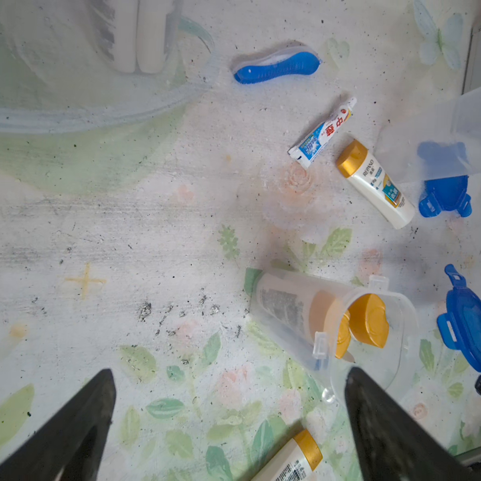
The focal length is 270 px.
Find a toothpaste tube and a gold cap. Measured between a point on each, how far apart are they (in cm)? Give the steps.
Toothpaste tube: pixel (310, 146), depth ≈ 31.2 cm
Gold cap: pixel (352, 156), depth ≈ 31.8 cm
Gap in the image plane ≈ 5.3 cm
Depth gap = 31.8 − 31.2 = 0.6 cm
Straight-line distance = √(gap in the image plane² + depth gap²) = √(5.3² + 0.6²) = 5.3 cm
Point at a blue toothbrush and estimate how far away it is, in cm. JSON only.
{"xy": [294, 61], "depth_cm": 29.7}
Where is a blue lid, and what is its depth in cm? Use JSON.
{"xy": [467, 316], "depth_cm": 28.2}
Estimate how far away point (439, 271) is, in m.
0.40
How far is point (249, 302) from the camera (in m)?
0.30
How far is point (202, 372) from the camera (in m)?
0.28
